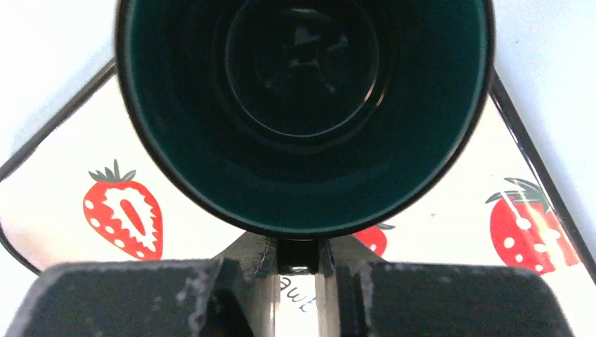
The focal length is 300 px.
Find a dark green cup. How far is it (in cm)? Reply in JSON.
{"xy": [305, 101], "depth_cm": 14.8}
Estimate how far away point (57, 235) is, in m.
0.184
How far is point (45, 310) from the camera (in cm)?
3.1
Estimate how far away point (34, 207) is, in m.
0.177
